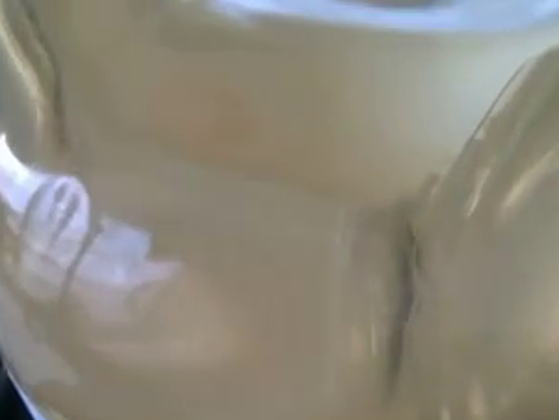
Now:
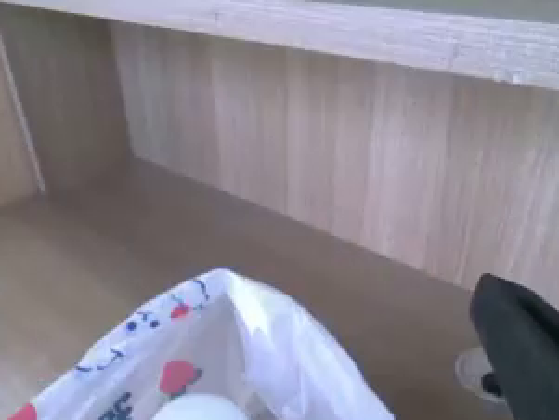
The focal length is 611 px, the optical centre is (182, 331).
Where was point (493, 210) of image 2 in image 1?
out of view
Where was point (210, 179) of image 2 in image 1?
out of view
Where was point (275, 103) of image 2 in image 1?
out of view
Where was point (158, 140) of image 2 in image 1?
out of view
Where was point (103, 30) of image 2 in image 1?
out of view
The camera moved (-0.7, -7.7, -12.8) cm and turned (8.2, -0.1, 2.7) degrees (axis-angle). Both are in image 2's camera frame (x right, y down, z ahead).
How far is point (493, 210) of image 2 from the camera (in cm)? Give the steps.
Match in image 1: out of view, so can't triangulate
Depth ≈ 49.2 cm
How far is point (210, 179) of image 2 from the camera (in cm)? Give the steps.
Match in image 1: out of view, so can't triangulate
Depth ≈ 76.6 cm
